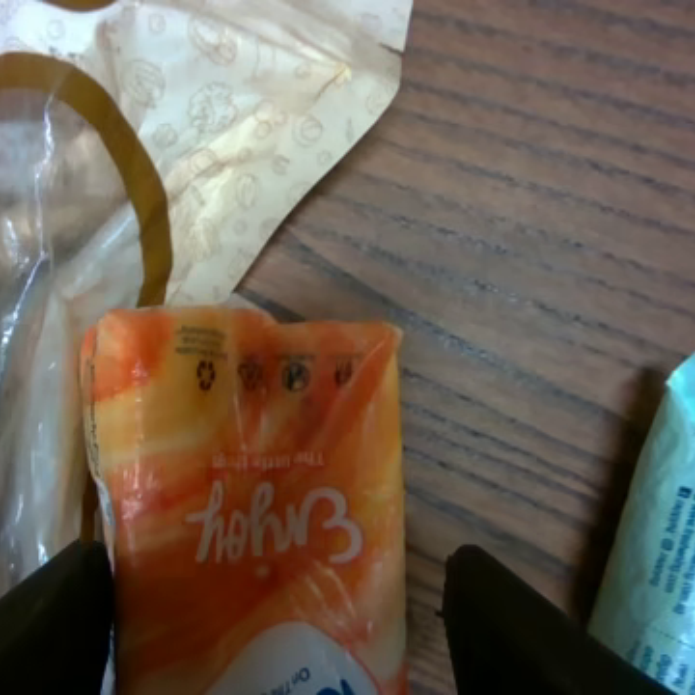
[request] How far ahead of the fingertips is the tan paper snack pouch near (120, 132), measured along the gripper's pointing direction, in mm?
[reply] Something like 31 mm.
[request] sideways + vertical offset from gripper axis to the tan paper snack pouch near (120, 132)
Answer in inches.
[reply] You'd move 1.0 in left and 2.4 in up.
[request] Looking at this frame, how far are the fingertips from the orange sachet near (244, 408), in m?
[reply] roughly 0.028 m
